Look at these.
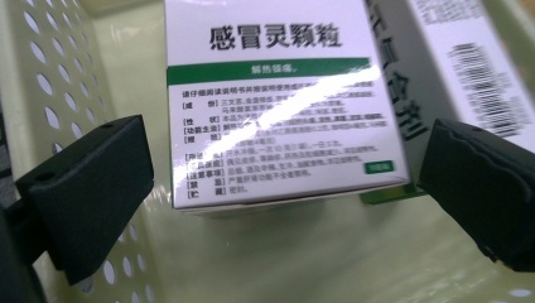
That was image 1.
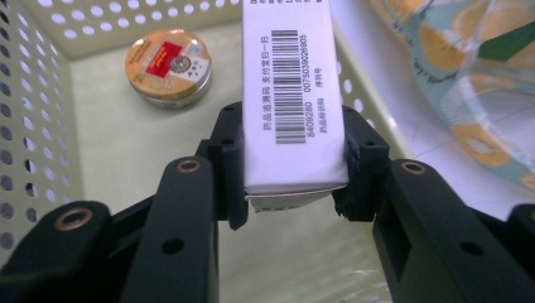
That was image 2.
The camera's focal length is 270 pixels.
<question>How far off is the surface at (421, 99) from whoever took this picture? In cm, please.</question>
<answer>25.8</answer>
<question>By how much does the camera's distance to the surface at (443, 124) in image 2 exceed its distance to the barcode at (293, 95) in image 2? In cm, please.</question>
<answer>14.8</answer>
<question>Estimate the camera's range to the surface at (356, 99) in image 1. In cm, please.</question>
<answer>9.5</answer>
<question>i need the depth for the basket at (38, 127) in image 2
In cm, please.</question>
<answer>18.1</answer>
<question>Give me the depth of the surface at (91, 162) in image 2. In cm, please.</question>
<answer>21.6</answer>
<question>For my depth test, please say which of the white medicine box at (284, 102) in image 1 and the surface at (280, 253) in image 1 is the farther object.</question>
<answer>surface at (280, 253) in image 1</answer>
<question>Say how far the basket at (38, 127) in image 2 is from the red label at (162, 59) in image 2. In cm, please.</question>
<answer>10.0</answer>
